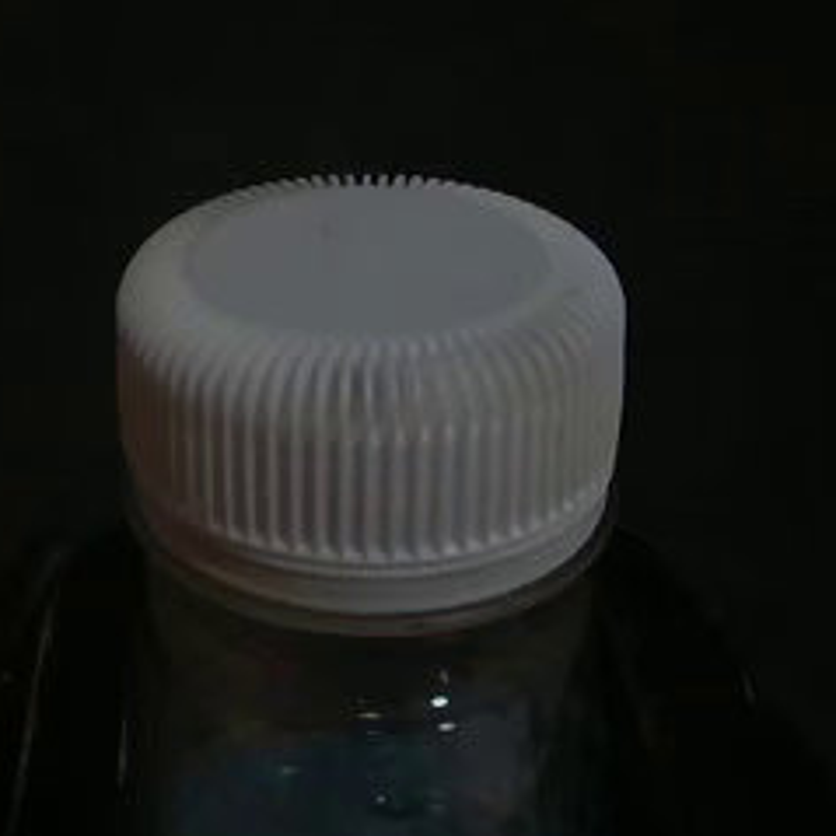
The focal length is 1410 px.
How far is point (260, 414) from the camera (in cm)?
6.8
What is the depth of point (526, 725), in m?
0.075
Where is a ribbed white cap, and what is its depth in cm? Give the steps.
Location: (369, 383)
Opposite edges: (120, 398), (620, 398)
Span in the image = 620 − 120 = 500 px
Actual span ≈ 2.6 cm
Distance = focal length × actual span / span in the image = 1410 × 2.6 / 500 = 7.3 cm
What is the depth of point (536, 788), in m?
0.075
